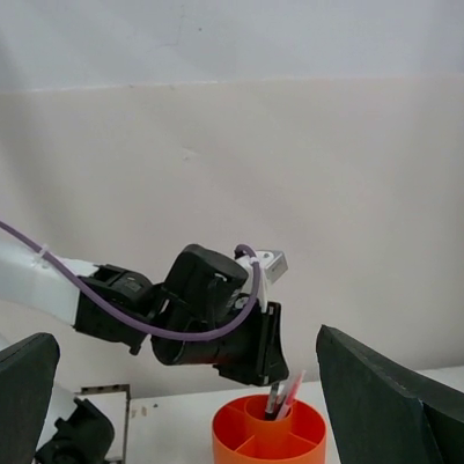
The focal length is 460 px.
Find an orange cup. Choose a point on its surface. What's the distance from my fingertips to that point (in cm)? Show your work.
Where the fingertips would meet: pixel (186, 340), depth ≈ 14.9 cm
Orange cup: pixel (267, 462), depth ≈ 52.5 cm
Ahead = object depth - fingertip depth = 52.5 - 14.9 = 37.6 cm
Right of the fingertips ≈ 8.1 cm
Down from the fingertips ≈ 19.0 cm
Straight-line distance = sqrt(ahead^2 + right^2 + down^2) = sqrt(37.6^2 + 8.1^2 + 19.0^2) = 42.9 cm
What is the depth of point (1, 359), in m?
0.115
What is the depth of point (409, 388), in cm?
9.2
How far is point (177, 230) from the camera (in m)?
0.816
